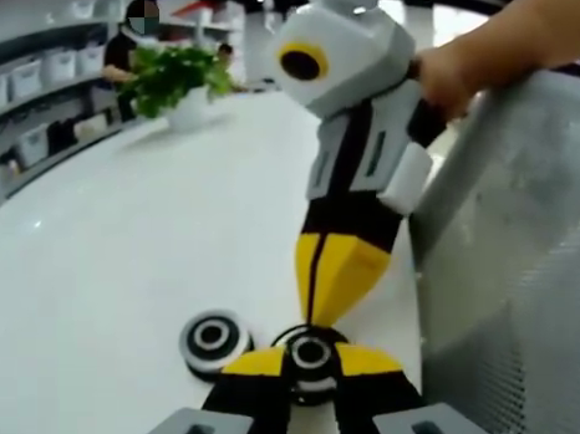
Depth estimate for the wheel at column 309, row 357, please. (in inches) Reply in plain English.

Along the camera's viewing axis, the wheel at column 309, row 357 is 4.7in out.

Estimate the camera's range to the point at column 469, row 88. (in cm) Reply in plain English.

Seen from the camera, the point at column 469, row 88 lies at a depth of 14.6cm.

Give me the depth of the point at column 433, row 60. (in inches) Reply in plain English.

The camera is separated from the point at column 433, row 60 by 5.5in.

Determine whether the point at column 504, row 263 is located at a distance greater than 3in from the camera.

Yep.

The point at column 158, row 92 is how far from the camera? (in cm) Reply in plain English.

The point at column 158, row 92 appears at a camera distance of 64.6cm.

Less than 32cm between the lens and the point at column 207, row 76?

Nope.

